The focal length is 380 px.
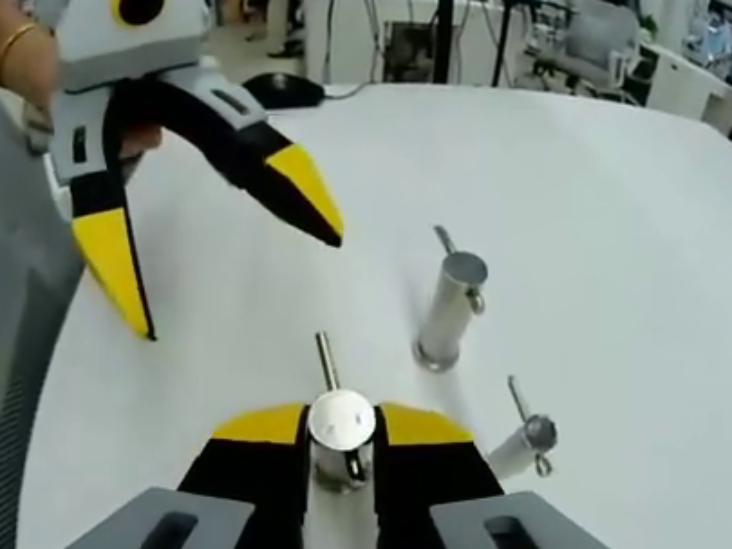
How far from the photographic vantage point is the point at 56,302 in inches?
8.01

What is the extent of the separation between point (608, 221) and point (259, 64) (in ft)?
11.55

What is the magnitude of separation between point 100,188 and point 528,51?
300.4cm

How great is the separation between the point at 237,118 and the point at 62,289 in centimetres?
18.5

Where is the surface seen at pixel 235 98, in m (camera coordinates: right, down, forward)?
(-0.063, -0.086, 0.166)

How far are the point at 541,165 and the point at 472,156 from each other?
0.08 meters

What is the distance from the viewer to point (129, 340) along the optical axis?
0.616 ft

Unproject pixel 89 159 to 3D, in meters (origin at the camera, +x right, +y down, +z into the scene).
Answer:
(-0.110, -0.044, 0.119)

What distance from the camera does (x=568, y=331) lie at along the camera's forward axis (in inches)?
8.37

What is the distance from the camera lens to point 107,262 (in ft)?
0.36

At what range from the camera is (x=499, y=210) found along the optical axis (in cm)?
29.5

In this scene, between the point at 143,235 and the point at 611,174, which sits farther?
the point at 611,174

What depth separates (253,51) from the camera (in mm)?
3373

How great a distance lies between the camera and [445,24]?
2.243 feet

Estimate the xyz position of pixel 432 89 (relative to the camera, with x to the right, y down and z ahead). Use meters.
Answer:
(0.099, -0.257, 0.488)

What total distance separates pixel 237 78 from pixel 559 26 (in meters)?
2.58

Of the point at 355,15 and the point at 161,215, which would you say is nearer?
the point at 161,215

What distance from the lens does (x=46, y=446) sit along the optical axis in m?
0.13

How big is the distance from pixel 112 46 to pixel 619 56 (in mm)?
2625

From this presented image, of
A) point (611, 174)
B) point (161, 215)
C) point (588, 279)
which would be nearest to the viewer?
point (588, 279)

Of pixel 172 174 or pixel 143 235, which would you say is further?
pixel 172 174

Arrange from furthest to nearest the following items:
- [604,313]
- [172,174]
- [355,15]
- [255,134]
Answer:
1. [355,15]
2. [172,174]
3. [604,313]
4. [255,134]

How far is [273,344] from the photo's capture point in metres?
0.20
